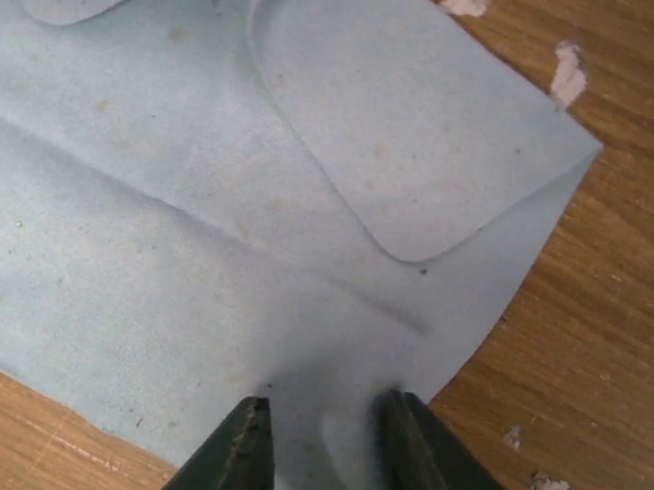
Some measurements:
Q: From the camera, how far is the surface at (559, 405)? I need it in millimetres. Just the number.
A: 93
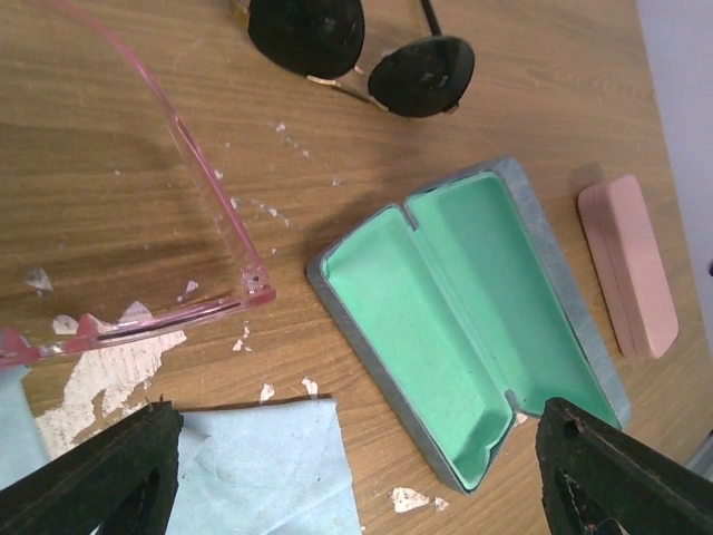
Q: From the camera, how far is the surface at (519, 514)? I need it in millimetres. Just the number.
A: 291
